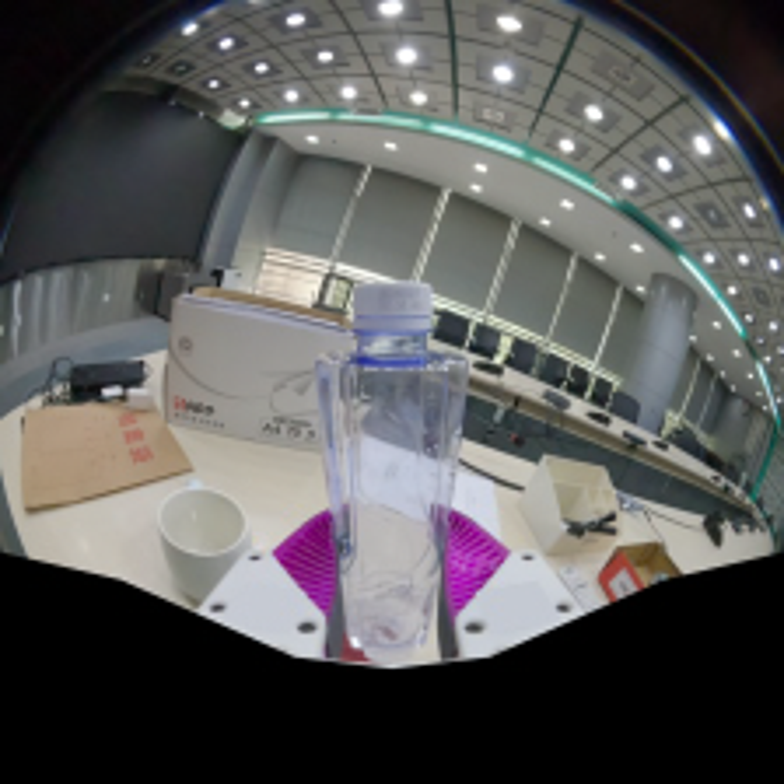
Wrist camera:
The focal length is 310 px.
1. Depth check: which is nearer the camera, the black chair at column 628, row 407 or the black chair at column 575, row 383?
The black chair at column 628, row 407 sits closer.
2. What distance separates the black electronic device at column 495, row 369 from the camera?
206.7 centimetres from the camera.
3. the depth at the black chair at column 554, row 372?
Around 484.8 centimetres.
